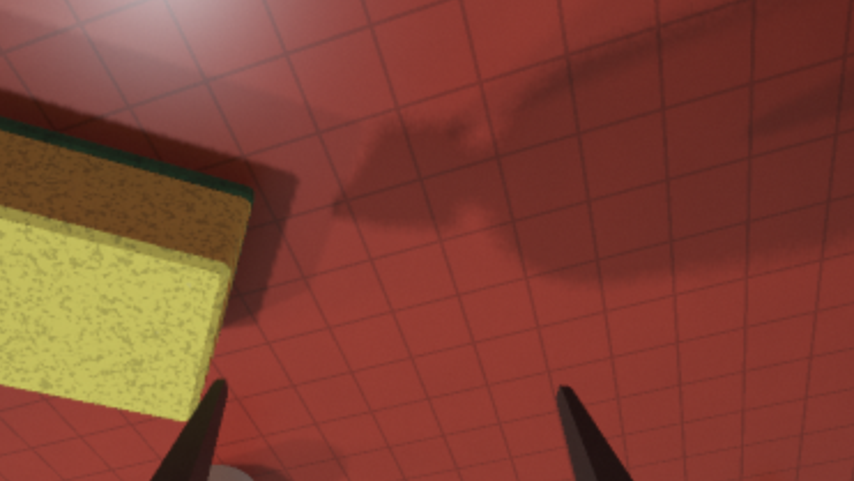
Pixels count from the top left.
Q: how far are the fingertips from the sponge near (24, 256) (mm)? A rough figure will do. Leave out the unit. 90
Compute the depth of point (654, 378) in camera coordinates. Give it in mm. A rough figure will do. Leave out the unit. 225
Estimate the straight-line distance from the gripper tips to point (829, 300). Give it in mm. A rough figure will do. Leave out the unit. 164
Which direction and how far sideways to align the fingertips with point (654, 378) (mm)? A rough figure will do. 98 to the right
